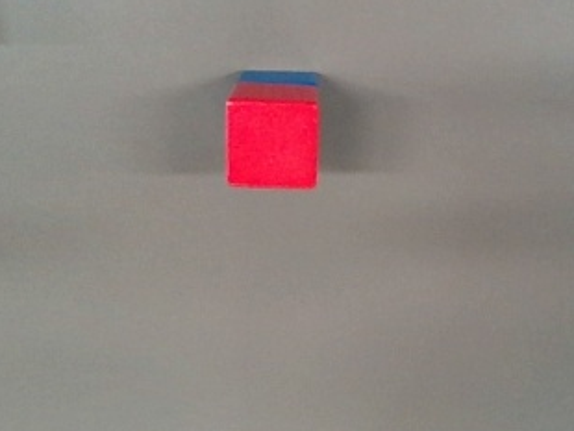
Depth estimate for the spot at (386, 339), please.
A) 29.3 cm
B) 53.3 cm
B
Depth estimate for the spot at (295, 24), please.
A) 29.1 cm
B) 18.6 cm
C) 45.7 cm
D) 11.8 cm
C
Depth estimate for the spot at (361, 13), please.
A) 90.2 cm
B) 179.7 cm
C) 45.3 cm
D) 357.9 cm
C
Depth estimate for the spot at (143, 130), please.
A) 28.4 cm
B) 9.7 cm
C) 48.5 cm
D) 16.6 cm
C
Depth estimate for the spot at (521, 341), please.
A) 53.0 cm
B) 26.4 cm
A
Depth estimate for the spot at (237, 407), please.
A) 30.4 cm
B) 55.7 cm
B
